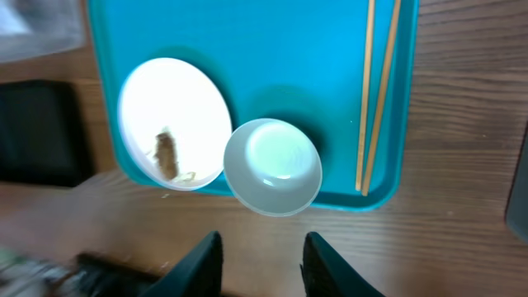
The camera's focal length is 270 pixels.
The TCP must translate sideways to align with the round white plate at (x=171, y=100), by 0.13 m left.
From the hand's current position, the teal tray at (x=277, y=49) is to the right.
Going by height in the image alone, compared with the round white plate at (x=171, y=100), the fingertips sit lower.
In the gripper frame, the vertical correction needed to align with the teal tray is 0.04 m up.
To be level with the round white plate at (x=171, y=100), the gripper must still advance 0.30 m.
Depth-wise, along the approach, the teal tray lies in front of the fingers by 0.27 m.
